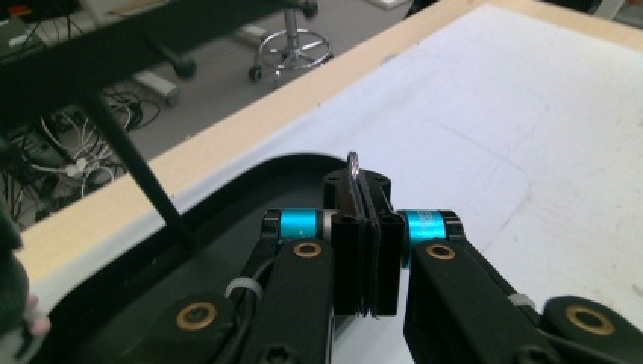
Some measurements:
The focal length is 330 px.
Estimate the true distance between the post seen at (140,172) and pixel (478,53). Tell me briefly. -> Roughly 46.9 centimeters.
The post seen at (140,172) closer than 12 centimeters to the lens? Return a boolean. -> False
what is distance of pixel (478,53) to the camera
Tell me briefly. -> The depth is 47.2 centimeters.
Calculate the distance from pixel (461,216) to pixel (199,78). Tell me briefly. -> approx 157.5 centimeters
Is it pixel (32,197) or pixel (461,216) that's farther from the camera? Tell me briefly. -> It would be pixel (32,197).
What's the camera depth reading for pixel (199,78)? Tell me briefly. -> 159.3 centimeters or so.
